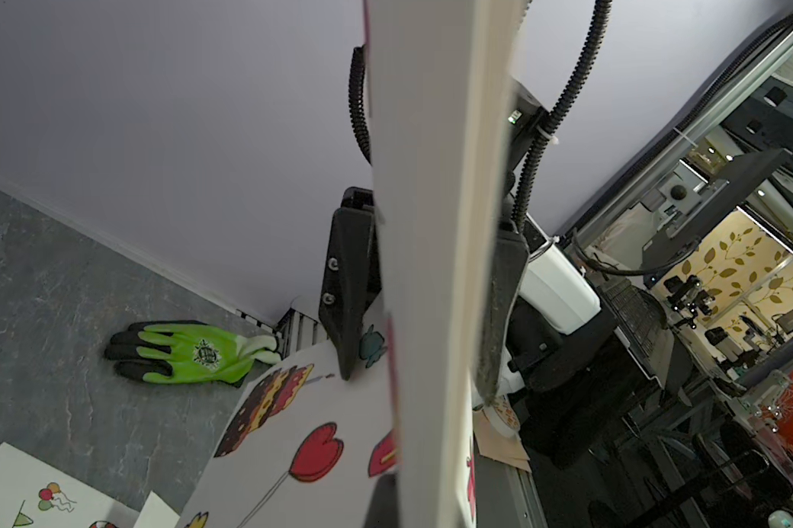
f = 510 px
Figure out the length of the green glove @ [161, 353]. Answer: ~9.0 in
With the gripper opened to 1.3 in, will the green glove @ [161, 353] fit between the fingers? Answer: no
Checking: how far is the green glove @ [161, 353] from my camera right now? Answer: ~25.5 in
